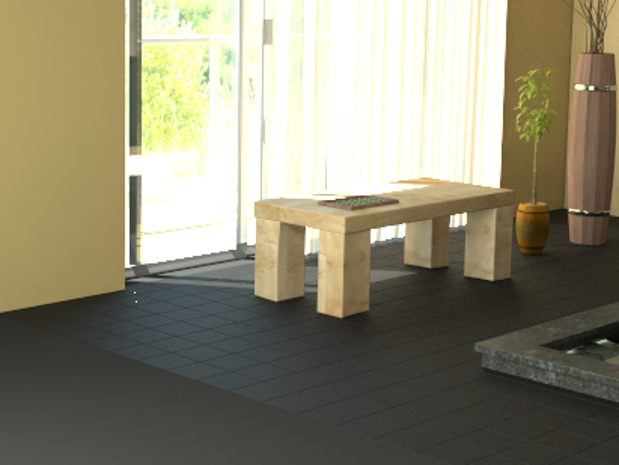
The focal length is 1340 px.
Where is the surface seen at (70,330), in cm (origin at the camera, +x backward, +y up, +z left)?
(-497, -36, 89)

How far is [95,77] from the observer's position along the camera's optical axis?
538 centimetres

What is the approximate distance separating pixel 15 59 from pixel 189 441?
1.96 meters

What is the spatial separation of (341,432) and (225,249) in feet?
8.06

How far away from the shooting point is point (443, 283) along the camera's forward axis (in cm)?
588

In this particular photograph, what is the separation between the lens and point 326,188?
20.9 ft

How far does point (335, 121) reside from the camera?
251 inches

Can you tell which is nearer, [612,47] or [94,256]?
[94,256]

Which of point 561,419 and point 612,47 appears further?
point 612,47

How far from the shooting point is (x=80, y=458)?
3662mm

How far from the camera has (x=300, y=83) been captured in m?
6.16

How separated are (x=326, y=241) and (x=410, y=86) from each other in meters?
1.76

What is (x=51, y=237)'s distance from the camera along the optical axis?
5.34 metres

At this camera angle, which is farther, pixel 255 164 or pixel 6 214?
pixel 255 164

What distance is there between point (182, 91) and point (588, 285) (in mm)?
1991

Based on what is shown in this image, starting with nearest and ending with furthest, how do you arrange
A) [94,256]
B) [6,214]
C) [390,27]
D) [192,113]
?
[6,214]
[94,256]
[192,113]
[390,27]

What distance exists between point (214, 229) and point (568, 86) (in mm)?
2696

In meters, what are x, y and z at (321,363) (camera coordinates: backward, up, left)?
(-4.61, -0.45, -0.04)

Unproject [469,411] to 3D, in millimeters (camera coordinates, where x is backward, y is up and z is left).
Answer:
(-4119, -547, -489)

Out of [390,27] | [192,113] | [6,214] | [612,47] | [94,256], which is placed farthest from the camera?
[612,47]

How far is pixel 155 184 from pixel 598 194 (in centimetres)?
231

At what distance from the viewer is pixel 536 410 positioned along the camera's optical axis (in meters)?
4.15

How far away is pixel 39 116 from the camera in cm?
521
